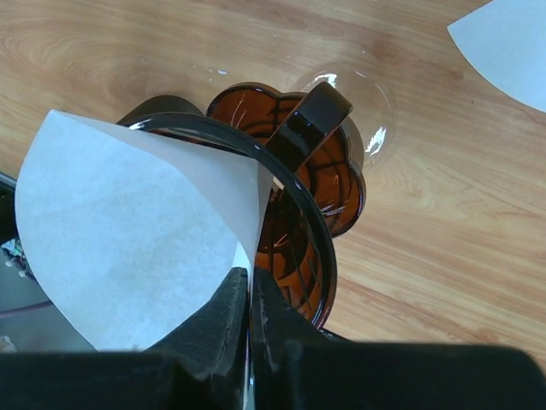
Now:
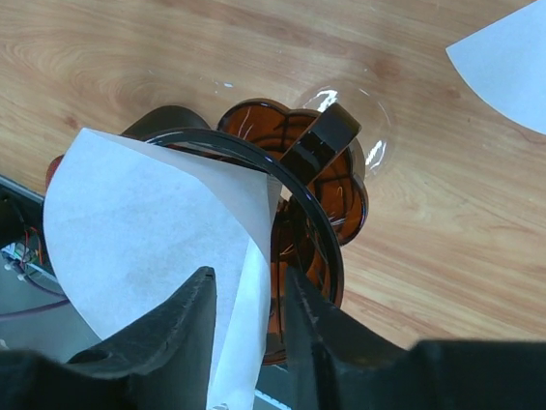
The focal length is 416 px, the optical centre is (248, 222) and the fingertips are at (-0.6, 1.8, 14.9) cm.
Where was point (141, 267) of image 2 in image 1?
[126, 262]
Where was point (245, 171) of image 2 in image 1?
[236, 158]
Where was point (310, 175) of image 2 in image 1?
[298, 160]
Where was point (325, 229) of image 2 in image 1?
[315, 218]
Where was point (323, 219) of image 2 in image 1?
[312, 207]
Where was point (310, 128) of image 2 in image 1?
[297, 108]
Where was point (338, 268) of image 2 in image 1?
[330, 259]
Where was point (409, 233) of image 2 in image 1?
[412, 221]
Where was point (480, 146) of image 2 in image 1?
[485, 129]
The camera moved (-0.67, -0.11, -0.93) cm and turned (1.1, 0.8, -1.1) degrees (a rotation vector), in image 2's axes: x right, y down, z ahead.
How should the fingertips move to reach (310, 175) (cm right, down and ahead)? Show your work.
Same point in image 1: (298, 160)
Lens distortion: small
With the camera's turn undone = (298, 160) rotated by (-1.1, -0.8, 1.1) degrees = (293, 169)
Disparity in x = 293 − 310 = -17 px
Pixels from centre = 293 − 248 = 45 px
Depth = (focal length × move right − pixels from centre × move ahead) / disparity = (416 × (-0.67) − 45 × (-0.93)) / (-17) = (-278.72 − (-41.85)) / (-17) = -236.87 / (-17) = 13.9 cm
Right of the camera = (x − centre x) × depth / focal length = (310 − 248) × 13.9 / 416 = 2.1 cm
Down from the camera = (y − centre y) × depth / focal length = (175 − 222) × 13.9 / 416 = -1.6 cm
From the fingertips = (right, down, depth) − fingertips = (2.1, -1.6, 13.9) − (-0.6, 1.8, 14.9) = (2.7, -3.4, -1.0) cm
Would the fingertips close on that exact spot? no
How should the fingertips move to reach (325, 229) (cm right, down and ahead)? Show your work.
Same point in image 1: (315, 218)
Lens distortion: small
With the camera's turn undone = (315, 218) rotated by (-1.1, -0.8, 1.1) degrees = (309, 227)
Disparity in x = 309 − 325 = -16 px
Pixels from centre = 309 − 248 = 61 px
Depth = (focal length × move right − pixels from centre × move ahead) / disparity = (416 × (-0.67) − 61 × (-0.93)) / (-16) = (-278.72 − (-56.73)) / (-16) = -221.99 / (-16) = 13.9 cm
Right of the camera = (x − centre x) × depth / focal length = (325 − 248) × 13.9 / 416 = 2.6 cm
Down from the camera = (y − centre y) × depth / focal length = (229 − 222) × 13.9 / 416 = 0.2 cm
From the fingertips = (right, down, depth) − fingertips = (2.6, 0.2, 13.9) − (-0.6, 1.8, 14.9) = (3.2, -1.6, -1.0) cm
Would the fingertips close on that exact spot? maybe
